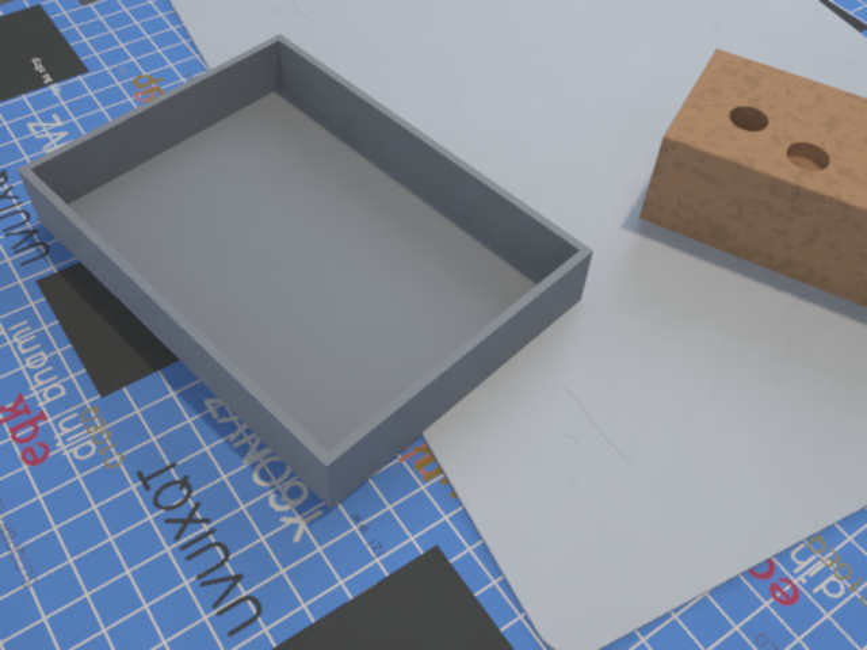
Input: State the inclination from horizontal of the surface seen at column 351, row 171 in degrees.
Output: 0
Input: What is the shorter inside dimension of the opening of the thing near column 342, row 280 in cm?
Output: 11
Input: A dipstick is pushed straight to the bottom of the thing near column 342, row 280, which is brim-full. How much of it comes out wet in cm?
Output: 2
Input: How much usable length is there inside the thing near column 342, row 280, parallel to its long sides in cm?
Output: 16
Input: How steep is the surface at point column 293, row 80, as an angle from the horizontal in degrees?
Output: 90
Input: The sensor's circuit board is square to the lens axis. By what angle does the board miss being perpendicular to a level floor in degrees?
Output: 52
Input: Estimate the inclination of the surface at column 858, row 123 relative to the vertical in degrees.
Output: 90
